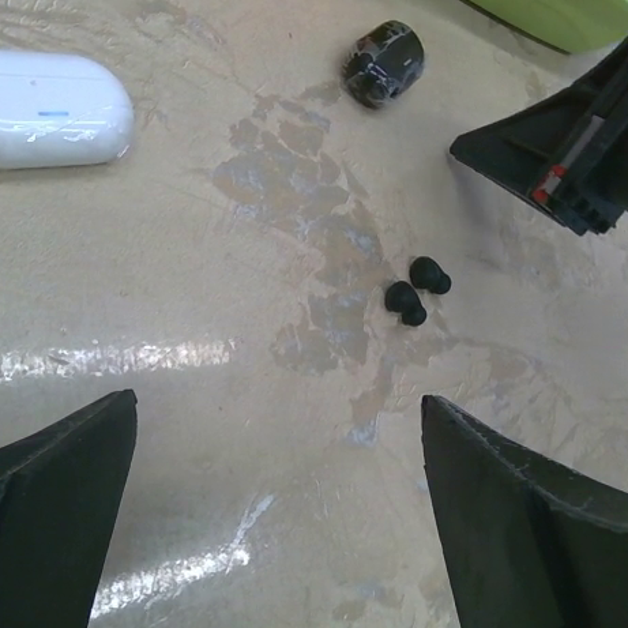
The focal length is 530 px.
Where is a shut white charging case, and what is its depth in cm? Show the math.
Position in the image: (29, 108)
Opposite edges: (29, 51), (29, 168)
Apparent span = 168 - 51 = 117 px
Actual span ≈ 4.0 cm
Depth = focal length × actual span / apparent span = 530 × 4.0 / 117 = 18.1 cm
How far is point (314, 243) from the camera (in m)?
0.268
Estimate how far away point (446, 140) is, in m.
0.360
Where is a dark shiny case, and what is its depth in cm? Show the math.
Position in the image: (386, 61)
Opposite edges: (363, 37), (403, 91)
Apparent span = √((403 - 363)² + (91 - 37)²) = 67 px
Actual span ≈ 3.7 cm
Depth = focal length × actual span / apparent span = 530 × 3.7 / 67 = 29.3 cm
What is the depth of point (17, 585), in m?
0.086
